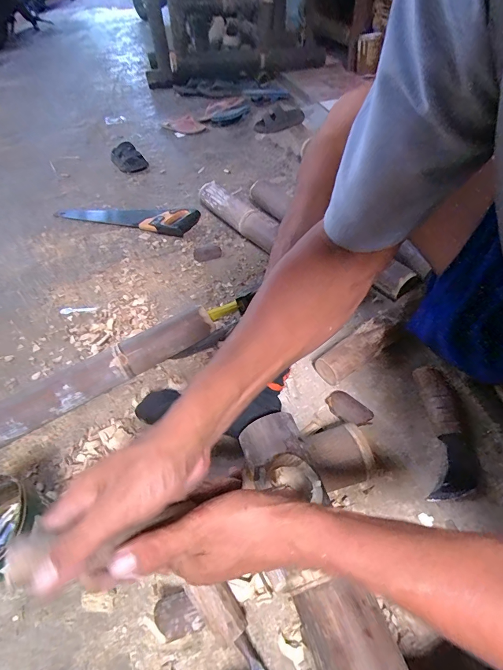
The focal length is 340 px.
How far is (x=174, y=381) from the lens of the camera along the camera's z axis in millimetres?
613

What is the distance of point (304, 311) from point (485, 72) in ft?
0.62

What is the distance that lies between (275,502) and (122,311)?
0.61 metres

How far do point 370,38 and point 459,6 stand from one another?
180.5 centimetres

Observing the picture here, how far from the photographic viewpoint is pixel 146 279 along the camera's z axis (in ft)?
2.70

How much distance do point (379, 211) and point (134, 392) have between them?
50.3 cm

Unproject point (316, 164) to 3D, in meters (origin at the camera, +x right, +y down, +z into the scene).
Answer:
(0.083, -0.217, 0.437)

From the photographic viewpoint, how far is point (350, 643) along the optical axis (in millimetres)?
312

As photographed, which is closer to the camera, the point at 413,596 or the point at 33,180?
the point at 413,596

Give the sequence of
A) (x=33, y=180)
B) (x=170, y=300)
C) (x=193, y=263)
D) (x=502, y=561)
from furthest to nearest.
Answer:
(x=33, y=180) → (x=193, y=263) → (x=170, y=300) → (x=502, y=561)

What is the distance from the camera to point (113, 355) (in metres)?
0.58

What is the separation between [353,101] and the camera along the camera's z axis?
1.364ft

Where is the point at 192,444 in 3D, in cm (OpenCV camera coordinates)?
(-4.5, 8.3, 26.1)

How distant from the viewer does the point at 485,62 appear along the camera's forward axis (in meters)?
0.18

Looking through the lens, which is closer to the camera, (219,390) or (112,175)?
(219,390)

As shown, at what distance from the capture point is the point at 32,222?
102.6 cm

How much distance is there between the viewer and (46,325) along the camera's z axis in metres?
0.74

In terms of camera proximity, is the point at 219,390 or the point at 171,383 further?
the point at 171,383

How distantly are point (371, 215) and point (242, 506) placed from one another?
244 millimetres

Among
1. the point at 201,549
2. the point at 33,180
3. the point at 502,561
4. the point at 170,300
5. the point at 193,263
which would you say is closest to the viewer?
the point at 502,561

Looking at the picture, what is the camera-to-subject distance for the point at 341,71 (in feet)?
5.12

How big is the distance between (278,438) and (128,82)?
2.05 meters

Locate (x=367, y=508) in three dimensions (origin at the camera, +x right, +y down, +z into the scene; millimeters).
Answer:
(161, 241, 477)
